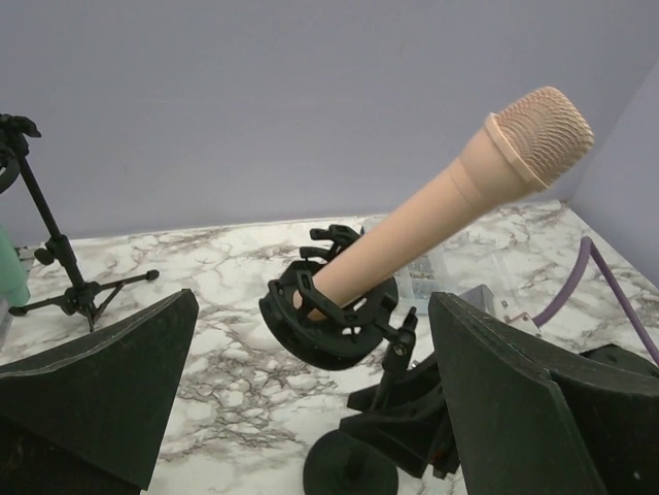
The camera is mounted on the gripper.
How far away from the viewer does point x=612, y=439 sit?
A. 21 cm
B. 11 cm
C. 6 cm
C
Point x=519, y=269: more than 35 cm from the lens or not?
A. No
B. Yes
B
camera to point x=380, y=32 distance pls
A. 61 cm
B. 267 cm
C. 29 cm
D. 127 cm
A
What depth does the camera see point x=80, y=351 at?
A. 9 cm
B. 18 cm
A
